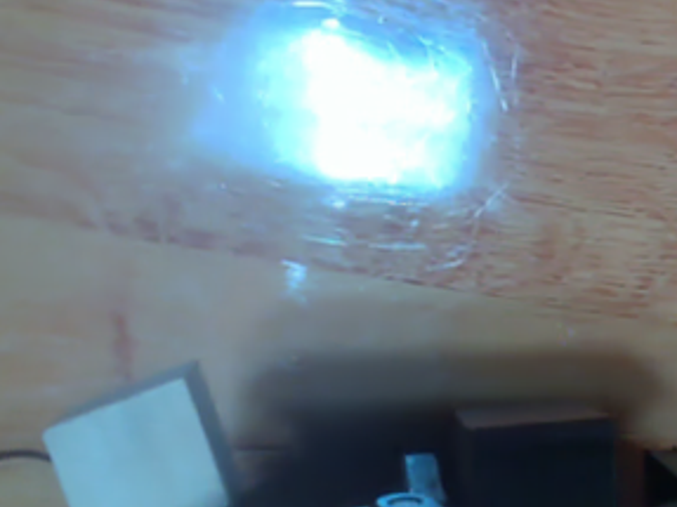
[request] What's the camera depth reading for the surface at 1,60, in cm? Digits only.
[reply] 24.5
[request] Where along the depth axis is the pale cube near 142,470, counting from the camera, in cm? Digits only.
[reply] 21.7
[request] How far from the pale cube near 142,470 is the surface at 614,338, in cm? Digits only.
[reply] 11.2
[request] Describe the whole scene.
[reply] A wooden surface with visible grain fills most of the view, with a very bright bluish-white glare near the top. A pale, square-sided block sits at the lower left, with a dark cable at the left edge beside it. Along the bottom there are dark shapes, a shadow and a small light-blue piece that may be part of the gripper.
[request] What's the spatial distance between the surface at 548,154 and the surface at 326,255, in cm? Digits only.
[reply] 5.7
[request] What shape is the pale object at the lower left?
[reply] Boxy, with a squarish face
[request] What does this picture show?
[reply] It shows a wooden surface with a strong glare on it, a pale block at the lower left and dark objects along the bottom edge.
